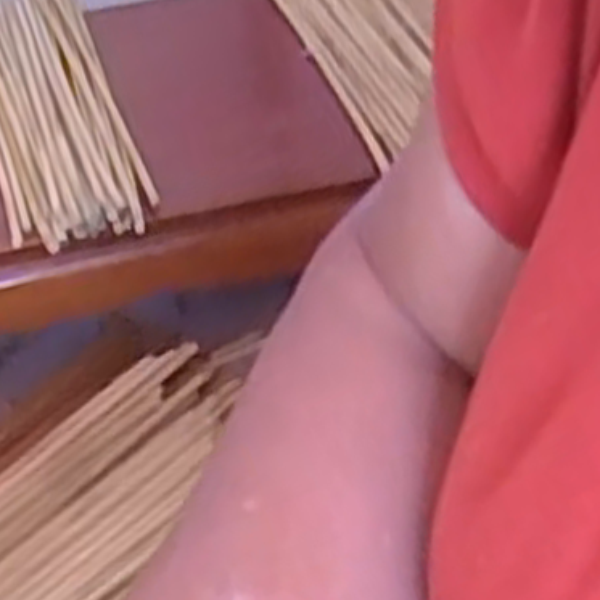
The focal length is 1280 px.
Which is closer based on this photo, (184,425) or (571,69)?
(571,69)

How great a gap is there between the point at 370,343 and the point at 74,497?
692 mm

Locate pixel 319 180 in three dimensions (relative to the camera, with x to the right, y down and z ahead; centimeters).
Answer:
(1.6, -10.0, 107.4)

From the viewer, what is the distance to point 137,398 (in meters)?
1.051

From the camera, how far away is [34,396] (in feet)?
3.747

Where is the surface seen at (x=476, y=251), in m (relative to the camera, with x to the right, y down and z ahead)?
(0.040, -0.011, 0.292)

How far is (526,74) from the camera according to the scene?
253 mm

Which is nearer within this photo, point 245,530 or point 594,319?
point 594,319

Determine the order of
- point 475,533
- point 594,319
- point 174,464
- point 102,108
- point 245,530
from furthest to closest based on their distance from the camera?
1. point 102,108
2. point 174,464
3. point 245,530
4. point 475,533
5. point 594,319

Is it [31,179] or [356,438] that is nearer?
[356,438]

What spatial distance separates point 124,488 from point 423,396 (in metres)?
0.704

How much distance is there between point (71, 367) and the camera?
1.167 m

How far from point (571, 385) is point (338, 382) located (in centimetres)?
9.6

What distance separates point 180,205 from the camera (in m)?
1.021

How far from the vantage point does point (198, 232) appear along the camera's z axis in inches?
41.23

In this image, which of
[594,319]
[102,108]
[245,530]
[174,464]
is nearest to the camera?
[594,319]

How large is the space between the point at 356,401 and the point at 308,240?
0.791 metres

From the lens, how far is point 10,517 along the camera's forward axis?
952mm

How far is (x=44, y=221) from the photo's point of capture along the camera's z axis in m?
1.010

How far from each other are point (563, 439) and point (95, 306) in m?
0.870

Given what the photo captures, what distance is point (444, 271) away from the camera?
0.981 ft

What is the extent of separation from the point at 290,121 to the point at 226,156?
116 mm

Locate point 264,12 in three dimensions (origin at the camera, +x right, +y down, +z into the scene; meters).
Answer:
(-0.038, -0.308, 1.367)
